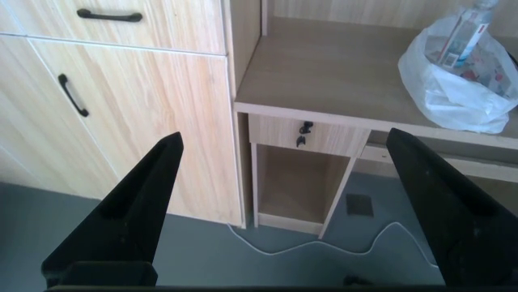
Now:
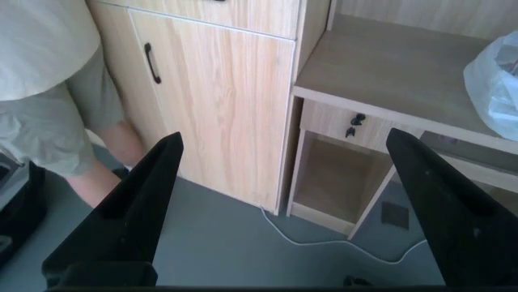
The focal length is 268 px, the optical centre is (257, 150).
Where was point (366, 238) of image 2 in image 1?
[335, 234]
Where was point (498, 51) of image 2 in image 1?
[425, 43]
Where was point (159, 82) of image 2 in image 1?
[86, 114]
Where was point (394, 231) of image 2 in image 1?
[360, 221]
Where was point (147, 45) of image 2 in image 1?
[62, 76]
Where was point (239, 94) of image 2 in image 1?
[179, 117]
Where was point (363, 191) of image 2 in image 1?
[325, 188]
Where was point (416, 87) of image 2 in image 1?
[357, 85]
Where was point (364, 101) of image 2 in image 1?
[308, 109]
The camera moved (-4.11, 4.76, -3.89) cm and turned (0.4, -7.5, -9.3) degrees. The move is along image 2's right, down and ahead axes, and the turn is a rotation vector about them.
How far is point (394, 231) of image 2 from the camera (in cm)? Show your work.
Same point in image 1: (360, 221)
Lens distortion: small
With the camera's turn undone = (360, 221) rotated by (-0.4, 7.5, 9.3) degrees = (389, 247)
Parallax in y = 247 - 231 = 16 px
Pixels from centre = 247 - 150 = 97 px
Depth = (focal length × move down - pixels from centre × move ahead) / parallax = (268 × 4.76 - 97 × (-3.89)) / 16 = (1275.68 - (-377.33)) / 16 = 1653.01 / 16 = 103.3 cm
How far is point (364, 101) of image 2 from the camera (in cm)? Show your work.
Same point in image 1: (308, 109)
Lens distortion: small
With the camera's turn undone = (308, 109) rotated by (-0.4, 7.5, 9.3) degrees = (351, 121)
Parallax in y = 121 - 101 = 20 px
Pixels from centre = 121 - 150 = -29 px
Depth = (focal length × move down - pixels from centre × move ahead) / parallax = (268 × 4.76 - (-29) × (-3.89)) / 20 = (1275.68 - 112.81) / 20 = 1162.87 / 20 = 58.1 cm
